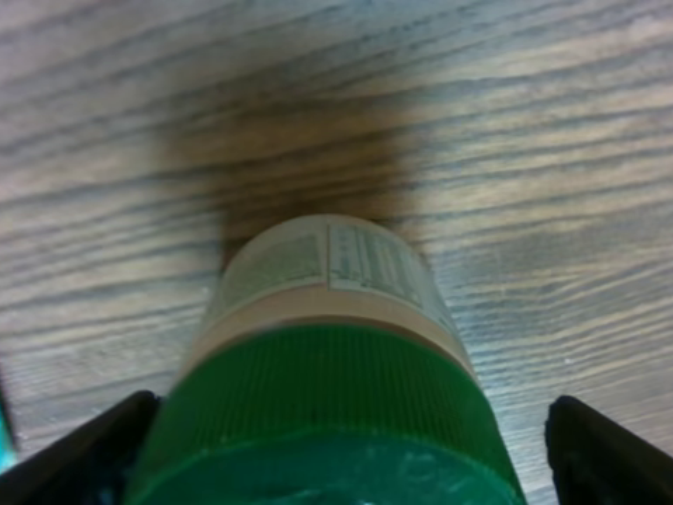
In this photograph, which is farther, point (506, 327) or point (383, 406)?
point (506, 327)

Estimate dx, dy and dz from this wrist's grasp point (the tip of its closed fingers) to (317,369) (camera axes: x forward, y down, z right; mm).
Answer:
(-26, -17, -9)

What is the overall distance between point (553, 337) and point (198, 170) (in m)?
0.127

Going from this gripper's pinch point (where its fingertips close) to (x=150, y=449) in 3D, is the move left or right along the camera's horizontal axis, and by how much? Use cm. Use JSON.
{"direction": "left", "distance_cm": 3.4}

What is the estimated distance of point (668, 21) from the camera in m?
0.113

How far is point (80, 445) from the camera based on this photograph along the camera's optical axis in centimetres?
7.2

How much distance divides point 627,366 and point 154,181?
0.558 feet

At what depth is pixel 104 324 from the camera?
0.147 meters

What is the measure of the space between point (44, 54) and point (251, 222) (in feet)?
0.213

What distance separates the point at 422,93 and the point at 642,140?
2.65 inches

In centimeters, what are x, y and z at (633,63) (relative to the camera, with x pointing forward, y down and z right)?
(11.8, -5.2, 8.1)

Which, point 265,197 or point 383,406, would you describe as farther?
point 265,197

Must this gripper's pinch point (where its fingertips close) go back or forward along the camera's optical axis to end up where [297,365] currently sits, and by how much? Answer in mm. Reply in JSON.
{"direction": "back", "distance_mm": 25}

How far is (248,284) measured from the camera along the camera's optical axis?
0.100 metres

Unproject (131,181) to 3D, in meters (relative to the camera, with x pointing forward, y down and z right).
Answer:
(0.129, -0.020, -0.057)

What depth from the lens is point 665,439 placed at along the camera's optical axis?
0.564ft

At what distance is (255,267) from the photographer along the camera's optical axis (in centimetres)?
10.6

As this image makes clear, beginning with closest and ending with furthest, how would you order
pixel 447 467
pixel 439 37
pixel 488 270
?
pixel 447 467 → pixel 439 37 → pixel 488 270

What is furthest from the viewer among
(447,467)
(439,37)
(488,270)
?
(488,270)

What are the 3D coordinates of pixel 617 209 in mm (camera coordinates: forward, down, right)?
(134, -13, 87)

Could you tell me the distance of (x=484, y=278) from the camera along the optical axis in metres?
0.143

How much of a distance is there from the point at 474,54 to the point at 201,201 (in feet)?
0.278

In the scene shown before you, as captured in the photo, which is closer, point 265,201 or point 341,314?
point 341,314

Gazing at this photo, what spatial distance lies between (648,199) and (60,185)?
0.172 m

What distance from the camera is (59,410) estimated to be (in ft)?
0.525

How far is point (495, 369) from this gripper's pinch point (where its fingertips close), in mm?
80

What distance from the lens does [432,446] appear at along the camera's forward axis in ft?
0.200
